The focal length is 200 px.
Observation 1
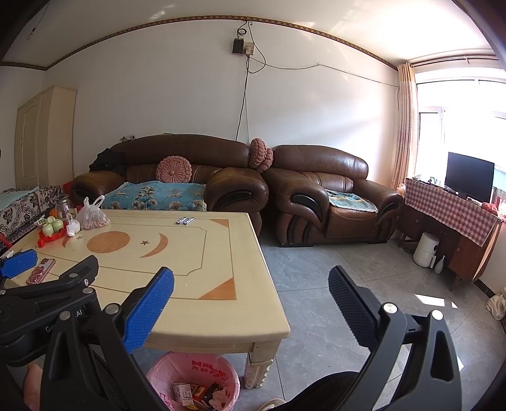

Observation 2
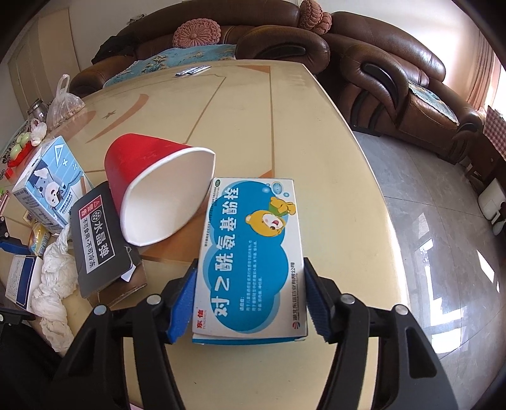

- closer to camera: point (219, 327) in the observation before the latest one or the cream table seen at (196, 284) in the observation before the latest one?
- Point (219, 327) in the observation before the latest one.
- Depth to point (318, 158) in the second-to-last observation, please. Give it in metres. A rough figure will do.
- Approx. 2.1m.
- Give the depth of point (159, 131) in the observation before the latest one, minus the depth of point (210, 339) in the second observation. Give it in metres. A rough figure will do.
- 1.9m.
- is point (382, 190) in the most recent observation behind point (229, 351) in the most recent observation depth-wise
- Yes.
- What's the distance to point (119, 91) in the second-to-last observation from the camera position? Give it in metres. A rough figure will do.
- Approx. 1.7m.
